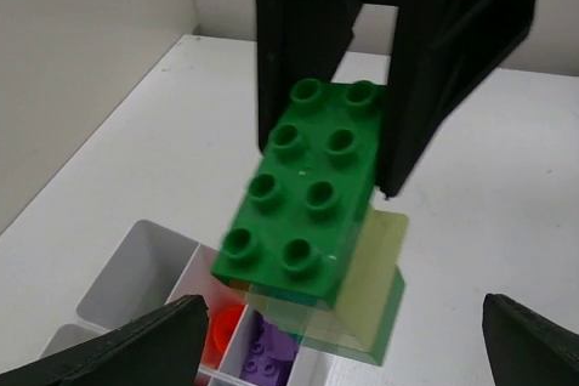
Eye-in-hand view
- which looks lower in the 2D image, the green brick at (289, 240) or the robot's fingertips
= The robot's fingertips.
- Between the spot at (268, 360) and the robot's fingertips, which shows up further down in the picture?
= The spot at (268, 360).
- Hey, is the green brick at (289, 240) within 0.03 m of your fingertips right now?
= No.
